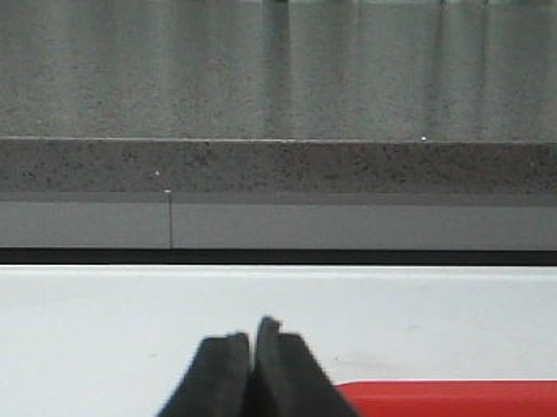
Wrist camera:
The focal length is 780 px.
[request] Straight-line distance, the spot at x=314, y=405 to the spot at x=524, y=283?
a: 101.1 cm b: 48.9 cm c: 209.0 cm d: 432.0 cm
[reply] b: 48.9 cm
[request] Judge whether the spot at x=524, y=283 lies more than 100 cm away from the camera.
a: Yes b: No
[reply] b: No
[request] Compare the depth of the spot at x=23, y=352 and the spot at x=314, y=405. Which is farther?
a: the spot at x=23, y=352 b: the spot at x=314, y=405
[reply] a: the spot at x=23, y=352
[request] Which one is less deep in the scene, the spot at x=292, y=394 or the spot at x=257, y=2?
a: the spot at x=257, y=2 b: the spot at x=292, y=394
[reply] b: the spot at x=292, y=394
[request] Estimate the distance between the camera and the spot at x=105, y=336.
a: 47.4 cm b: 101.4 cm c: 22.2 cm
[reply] a: 47.4 cm
